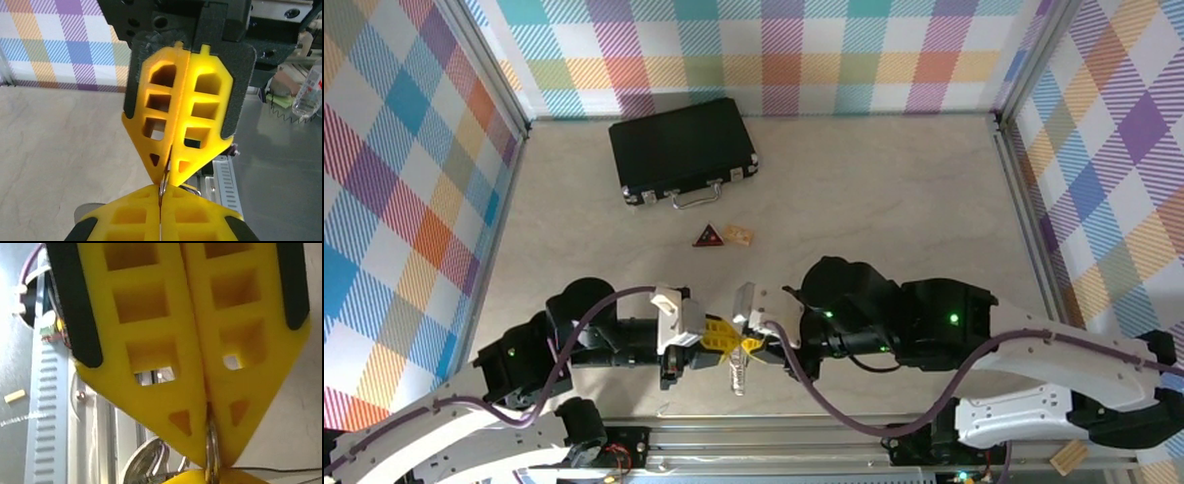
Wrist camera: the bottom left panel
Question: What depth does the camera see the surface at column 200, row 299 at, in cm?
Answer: ~8.2 centimetres

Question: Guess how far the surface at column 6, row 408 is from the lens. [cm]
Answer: ~43.9 centimetres

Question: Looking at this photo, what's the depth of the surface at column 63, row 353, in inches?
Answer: ~18.2 inches

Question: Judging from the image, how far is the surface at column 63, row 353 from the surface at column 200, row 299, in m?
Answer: ~0.398 metres

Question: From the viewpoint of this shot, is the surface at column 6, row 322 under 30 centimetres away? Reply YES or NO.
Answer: NO

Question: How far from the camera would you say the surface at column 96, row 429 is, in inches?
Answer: ~16.7 inches

